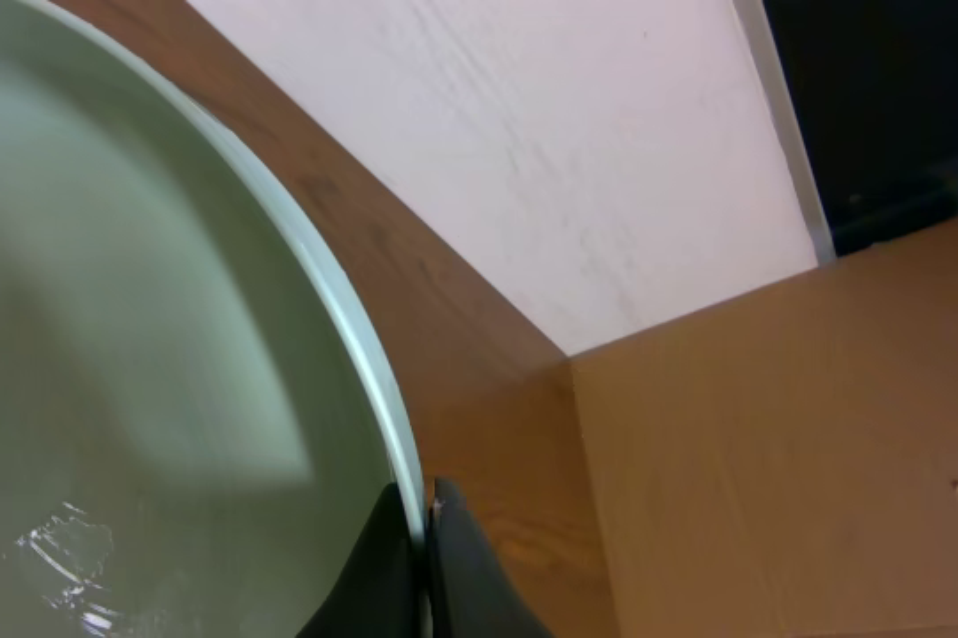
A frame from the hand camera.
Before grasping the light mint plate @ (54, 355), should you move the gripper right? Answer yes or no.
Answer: No.
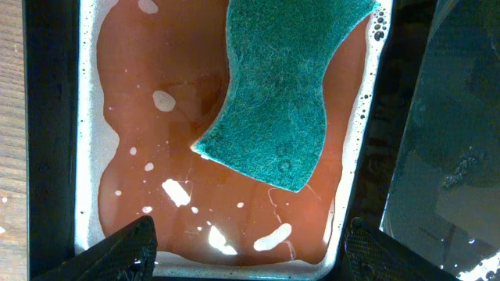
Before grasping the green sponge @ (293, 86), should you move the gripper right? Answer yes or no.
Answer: Yes.
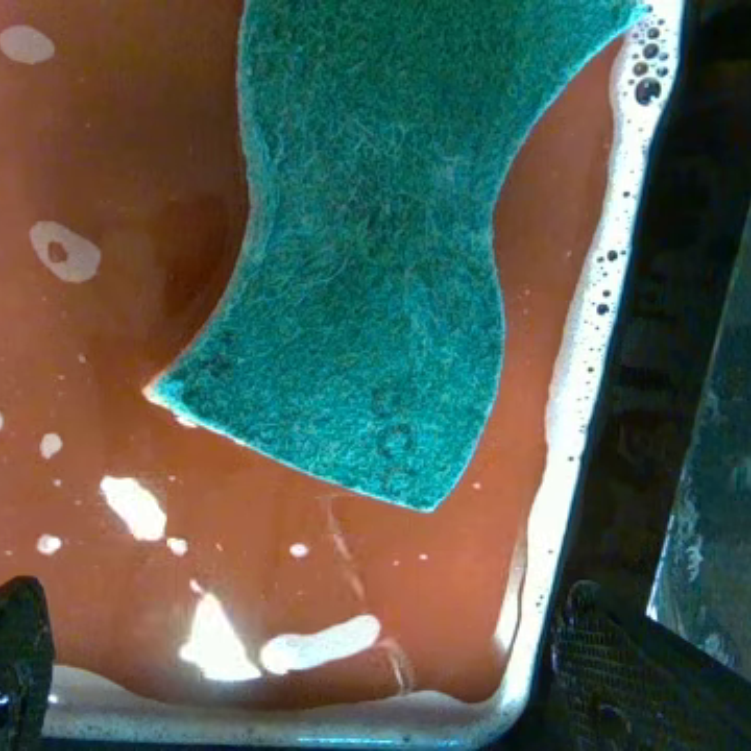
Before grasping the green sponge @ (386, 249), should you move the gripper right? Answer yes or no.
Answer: Yes.
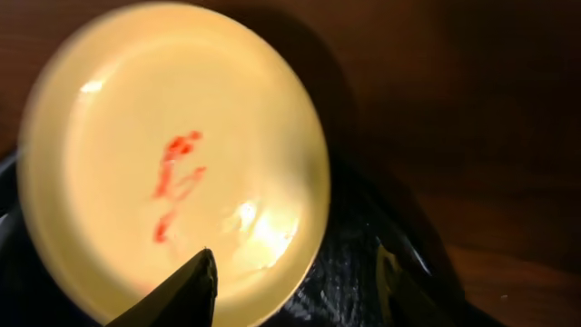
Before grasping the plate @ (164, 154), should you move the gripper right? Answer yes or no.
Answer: No.
